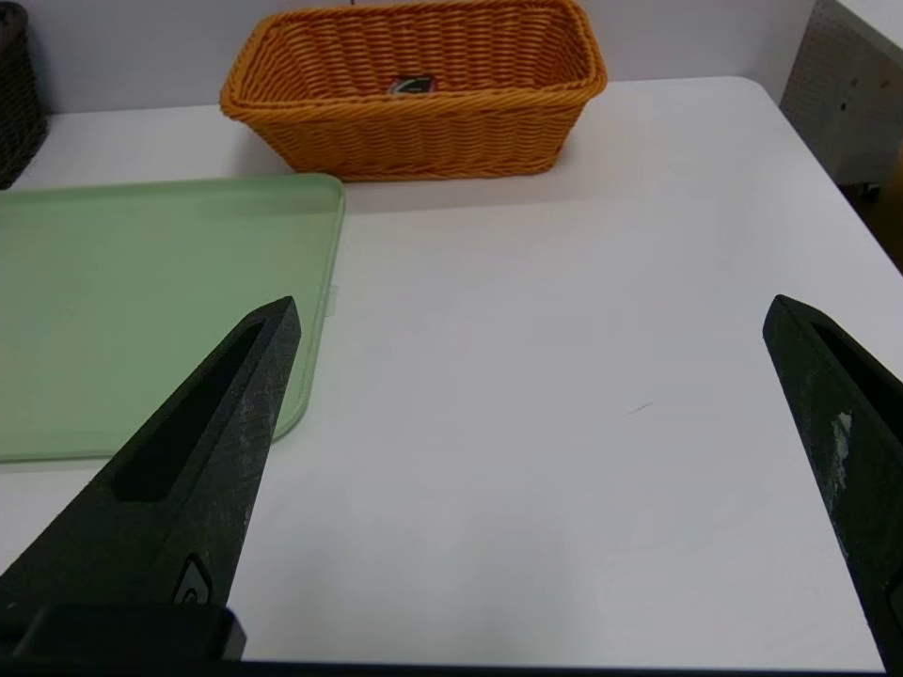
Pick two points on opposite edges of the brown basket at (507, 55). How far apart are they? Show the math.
Real size ≈ 28.5 cm
Opposite edges: (221, 99), (605, 83)
Apparent size = √((605 − 221)² + (99 − 83)²) = 384 px
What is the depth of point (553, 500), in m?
0.318
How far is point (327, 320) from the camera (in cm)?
41.1
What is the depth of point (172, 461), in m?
0.081
